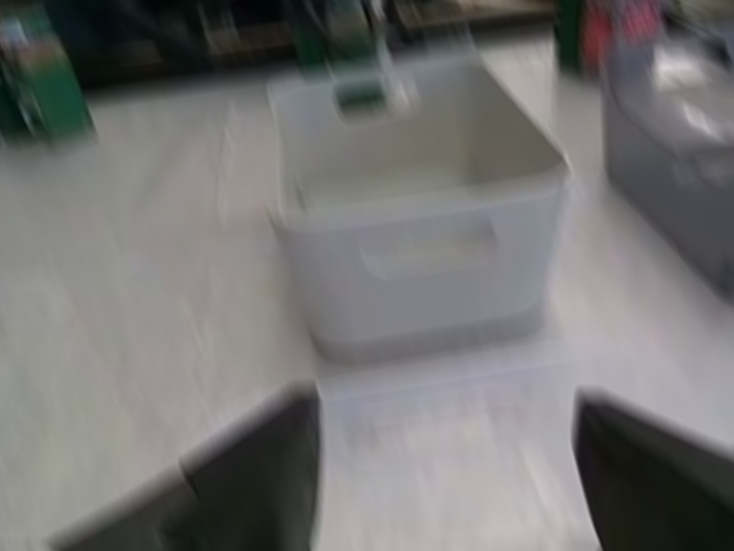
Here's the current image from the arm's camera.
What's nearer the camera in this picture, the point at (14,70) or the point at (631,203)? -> point at (631,203)
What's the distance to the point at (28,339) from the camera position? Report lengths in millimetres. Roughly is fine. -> 374
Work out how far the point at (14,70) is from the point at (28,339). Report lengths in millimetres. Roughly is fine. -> 336
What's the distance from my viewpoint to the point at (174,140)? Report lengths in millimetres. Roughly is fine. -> 605
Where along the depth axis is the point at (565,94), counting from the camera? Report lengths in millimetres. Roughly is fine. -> 590
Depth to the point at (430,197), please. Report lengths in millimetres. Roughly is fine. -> 449
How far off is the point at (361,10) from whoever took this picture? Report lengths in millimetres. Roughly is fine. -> 538
